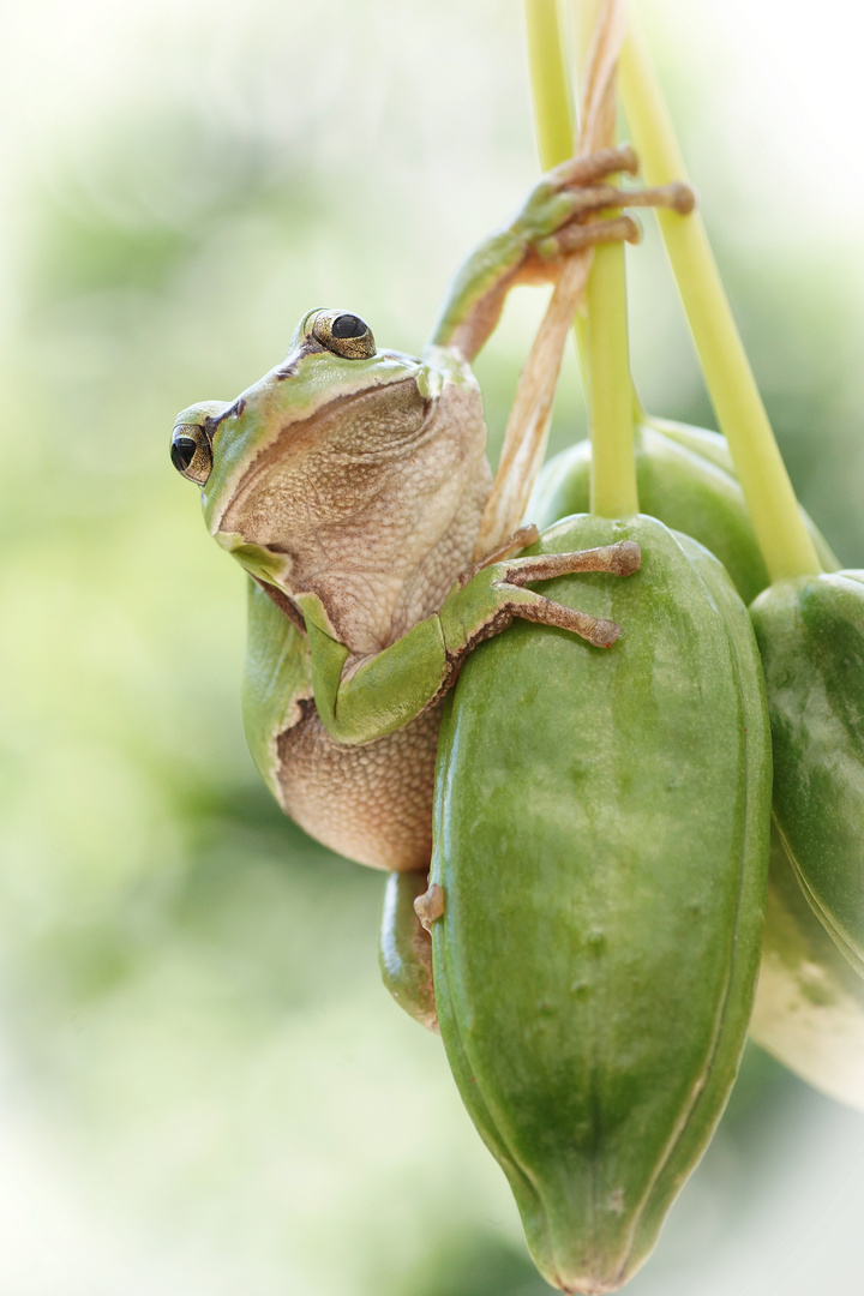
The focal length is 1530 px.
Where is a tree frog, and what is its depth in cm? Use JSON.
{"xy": [384, 535], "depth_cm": 11.8}
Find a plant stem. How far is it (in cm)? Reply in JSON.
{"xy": [715, 329], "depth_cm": 11.4}
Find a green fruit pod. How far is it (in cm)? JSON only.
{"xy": [673, 496], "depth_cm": 12.1}
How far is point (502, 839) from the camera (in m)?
0.096
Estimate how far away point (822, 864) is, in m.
0.101
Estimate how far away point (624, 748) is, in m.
0.095
